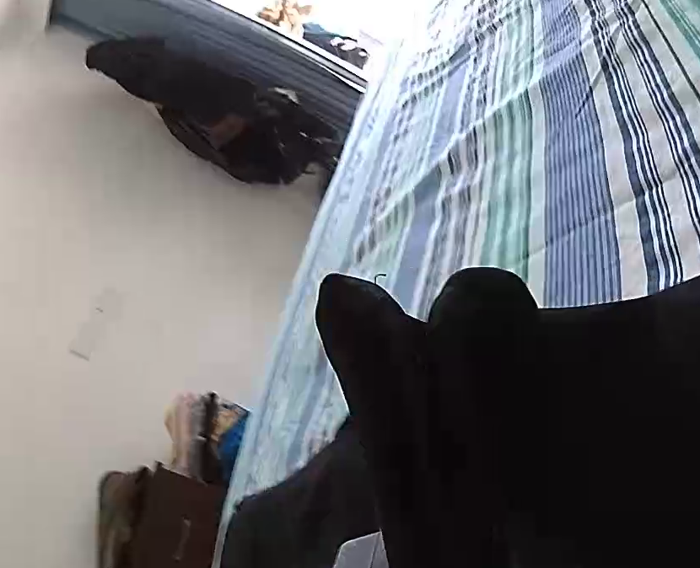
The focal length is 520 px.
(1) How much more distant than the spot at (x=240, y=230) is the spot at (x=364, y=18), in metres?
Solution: approx. 0.56 m
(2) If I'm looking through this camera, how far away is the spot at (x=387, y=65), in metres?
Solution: approx. 1.45 m
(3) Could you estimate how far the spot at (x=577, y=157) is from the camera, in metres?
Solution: approx. 0.33 m
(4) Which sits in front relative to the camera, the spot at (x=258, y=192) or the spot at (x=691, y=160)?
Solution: the spot at (x=691, y=160)
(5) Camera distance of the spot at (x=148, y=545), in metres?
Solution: approx. 1.37 m
